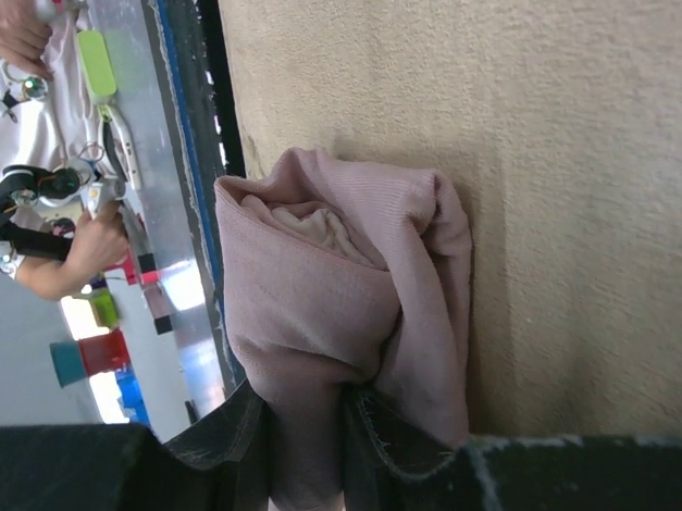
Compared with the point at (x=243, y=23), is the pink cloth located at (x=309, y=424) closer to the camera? yes
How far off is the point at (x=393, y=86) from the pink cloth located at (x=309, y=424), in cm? approx. 7.8 cm
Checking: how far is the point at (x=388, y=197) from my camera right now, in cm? approx. 9.2 cm
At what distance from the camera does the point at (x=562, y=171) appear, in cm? approx. 6.7 cm
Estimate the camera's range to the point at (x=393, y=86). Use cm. approx. 9.6 cm
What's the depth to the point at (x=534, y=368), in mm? approx. 82 mm
